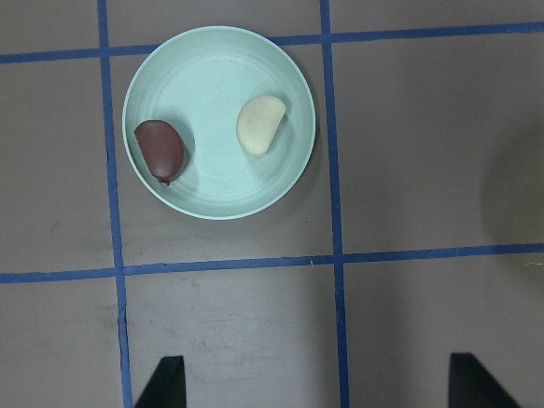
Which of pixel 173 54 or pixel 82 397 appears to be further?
pixel 82 397

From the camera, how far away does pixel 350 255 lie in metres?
0.47

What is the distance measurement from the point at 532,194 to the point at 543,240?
53 millimetres

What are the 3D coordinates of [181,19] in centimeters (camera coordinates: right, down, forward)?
(-9.8, -20.0, 47.1)

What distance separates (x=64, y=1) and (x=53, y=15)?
1.9 centimetres

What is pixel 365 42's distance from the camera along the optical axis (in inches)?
18.28

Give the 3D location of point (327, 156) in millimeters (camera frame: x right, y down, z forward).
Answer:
(60, -52, 469)

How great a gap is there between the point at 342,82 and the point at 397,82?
59 mm

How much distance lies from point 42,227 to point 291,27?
13.79 inches

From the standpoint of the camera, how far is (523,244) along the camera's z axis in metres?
0.46

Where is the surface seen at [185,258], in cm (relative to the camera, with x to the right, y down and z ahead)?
(-9.5, 6.0, 47.7)

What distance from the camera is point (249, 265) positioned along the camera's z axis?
0.47m

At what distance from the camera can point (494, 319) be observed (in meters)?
0.47

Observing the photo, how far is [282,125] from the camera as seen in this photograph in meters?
0.47

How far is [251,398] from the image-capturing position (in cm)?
47.9

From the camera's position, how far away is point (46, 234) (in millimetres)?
481

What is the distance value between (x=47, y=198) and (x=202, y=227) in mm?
174

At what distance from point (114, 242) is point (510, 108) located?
0.46m

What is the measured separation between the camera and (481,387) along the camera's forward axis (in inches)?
4.77
